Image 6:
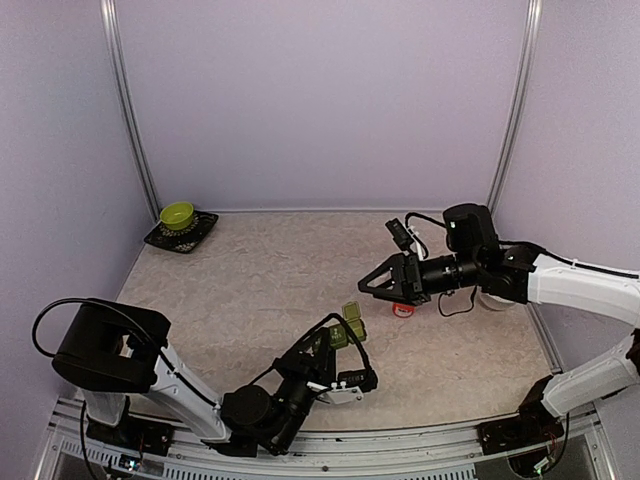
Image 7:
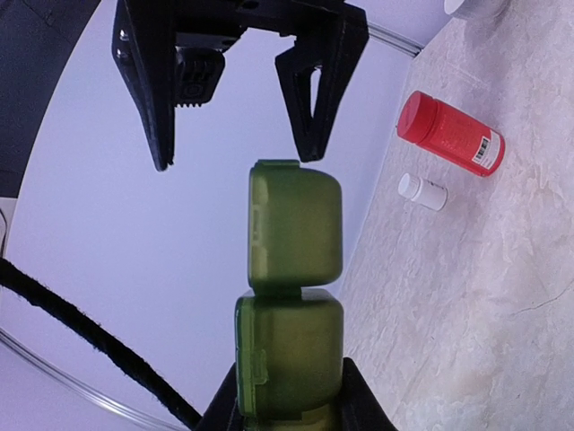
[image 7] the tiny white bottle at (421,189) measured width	1.2 inches
